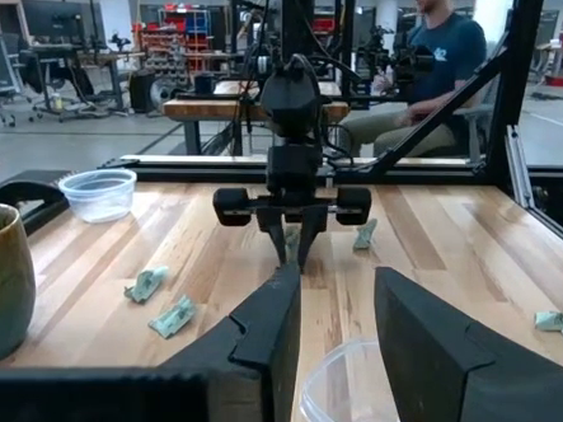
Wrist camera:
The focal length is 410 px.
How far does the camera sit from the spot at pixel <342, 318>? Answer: Approximately 15.6 in.
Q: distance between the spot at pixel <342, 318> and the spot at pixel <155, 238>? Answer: Approximately 11.4 in.
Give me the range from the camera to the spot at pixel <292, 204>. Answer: Approximately 19.4 in.
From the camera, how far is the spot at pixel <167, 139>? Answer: Approximately 151.2 in.
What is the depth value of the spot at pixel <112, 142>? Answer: Approximately 152.9 in.
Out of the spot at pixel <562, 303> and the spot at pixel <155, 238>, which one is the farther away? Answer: The spot at pixel <155, 238>.
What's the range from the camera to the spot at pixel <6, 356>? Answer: Approximately 14.0 in.
